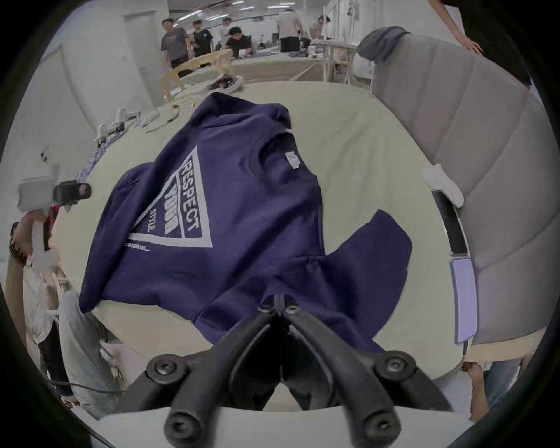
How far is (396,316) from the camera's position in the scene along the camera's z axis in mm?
177

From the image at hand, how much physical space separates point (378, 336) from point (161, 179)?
0.507 m

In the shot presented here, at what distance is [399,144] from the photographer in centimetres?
36.2

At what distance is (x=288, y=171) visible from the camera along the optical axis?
0.945 ft

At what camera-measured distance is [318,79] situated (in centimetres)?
134.2

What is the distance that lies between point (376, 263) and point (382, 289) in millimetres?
40

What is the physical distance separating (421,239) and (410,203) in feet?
0.260

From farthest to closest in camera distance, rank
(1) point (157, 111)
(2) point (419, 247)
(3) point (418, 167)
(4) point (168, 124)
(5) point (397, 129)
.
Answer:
(1) point (157, 111) > (4) point (168, 124) > (5) point (397, 129) > (3) point (418, 167) > (2) point (419, 247)

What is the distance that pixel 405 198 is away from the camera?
0.270 metres

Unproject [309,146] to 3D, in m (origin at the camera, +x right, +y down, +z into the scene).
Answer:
(0.068, -0.179, 0.350)

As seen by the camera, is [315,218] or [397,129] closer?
[315,218]

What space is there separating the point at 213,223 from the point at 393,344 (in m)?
0.332

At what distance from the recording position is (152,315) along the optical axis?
18.9cm

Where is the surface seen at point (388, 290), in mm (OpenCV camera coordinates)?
(155, 94, 193)

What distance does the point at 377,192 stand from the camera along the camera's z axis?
0.280 m

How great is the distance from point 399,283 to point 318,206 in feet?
0.588

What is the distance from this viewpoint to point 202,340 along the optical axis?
174 millimetres

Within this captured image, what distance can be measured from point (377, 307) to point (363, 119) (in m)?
0.539

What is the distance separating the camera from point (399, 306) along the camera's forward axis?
183 millimetres

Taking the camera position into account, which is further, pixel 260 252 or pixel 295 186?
pixel 295 186

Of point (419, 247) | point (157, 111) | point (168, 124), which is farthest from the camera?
point (157, 111)

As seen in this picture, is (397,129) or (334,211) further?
(397,129)

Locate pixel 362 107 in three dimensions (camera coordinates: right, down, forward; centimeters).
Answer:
(32.2, -45.8, 49.0)
